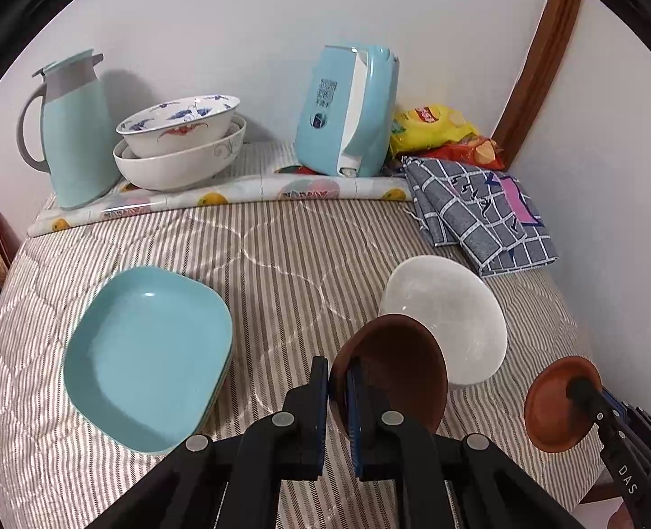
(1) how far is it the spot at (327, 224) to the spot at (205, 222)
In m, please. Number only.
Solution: 0.151
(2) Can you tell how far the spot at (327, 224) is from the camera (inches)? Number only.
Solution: 13.3
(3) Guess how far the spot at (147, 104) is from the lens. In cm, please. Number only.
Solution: 34.5
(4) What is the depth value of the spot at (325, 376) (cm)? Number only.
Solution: 9.9
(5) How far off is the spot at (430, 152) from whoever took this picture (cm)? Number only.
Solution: 44.7
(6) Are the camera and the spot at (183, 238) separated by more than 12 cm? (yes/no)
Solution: yes
